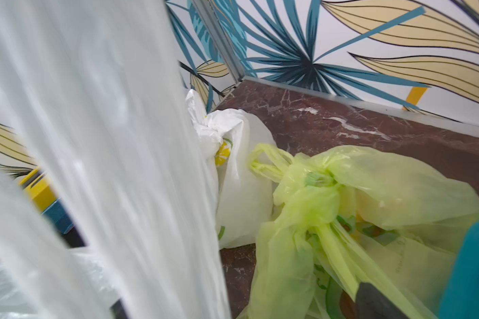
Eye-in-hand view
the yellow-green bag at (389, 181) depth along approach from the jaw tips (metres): 0.11
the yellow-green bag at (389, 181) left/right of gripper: right
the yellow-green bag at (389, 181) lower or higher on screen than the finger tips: higher
